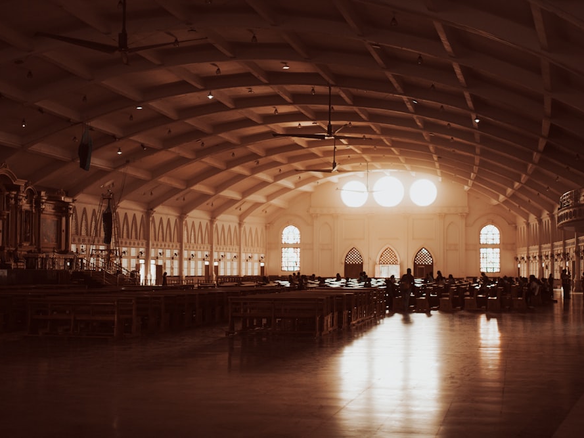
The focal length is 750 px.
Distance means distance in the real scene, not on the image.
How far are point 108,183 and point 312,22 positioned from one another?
21121 mm

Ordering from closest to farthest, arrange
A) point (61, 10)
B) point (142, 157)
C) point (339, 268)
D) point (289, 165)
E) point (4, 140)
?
1. point (61, 10)
2. point (4, 140)
3. point (142, 157)
4. point (289, 165)
5. point (339, 268)

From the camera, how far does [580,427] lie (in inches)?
235

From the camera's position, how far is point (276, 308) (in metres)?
15.2

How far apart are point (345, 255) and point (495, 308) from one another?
106 feet

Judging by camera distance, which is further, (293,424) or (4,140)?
(4,140)

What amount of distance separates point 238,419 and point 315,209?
51.6 m

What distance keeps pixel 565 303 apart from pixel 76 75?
19.9 metres

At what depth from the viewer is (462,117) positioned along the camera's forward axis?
3083 cm

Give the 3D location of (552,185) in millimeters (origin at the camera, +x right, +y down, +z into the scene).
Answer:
(12944, -1663, 37418)

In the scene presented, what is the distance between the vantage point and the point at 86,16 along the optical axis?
65.9ft

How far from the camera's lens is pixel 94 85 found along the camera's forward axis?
89.9 feet

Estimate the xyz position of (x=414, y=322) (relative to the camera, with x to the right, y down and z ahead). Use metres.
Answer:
(3.15, 2.66, 19.42)

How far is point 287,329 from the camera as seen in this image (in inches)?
624

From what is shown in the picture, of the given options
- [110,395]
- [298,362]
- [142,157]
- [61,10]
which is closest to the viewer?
[110,395]

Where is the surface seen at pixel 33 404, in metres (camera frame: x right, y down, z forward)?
(-2.46, 1.77, 7.13)

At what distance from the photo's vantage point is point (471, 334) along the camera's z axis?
15.4 m

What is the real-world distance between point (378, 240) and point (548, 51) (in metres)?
39.6

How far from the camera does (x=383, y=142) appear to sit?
40.0 m

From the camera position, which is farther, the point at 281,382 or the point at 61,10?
the point at 61,10

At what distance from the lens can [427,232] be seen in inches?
2204

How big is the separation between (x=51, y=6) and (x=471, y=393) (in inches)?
653

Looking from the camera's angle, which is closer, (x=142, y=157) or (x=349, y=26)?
(x=349, y=26)
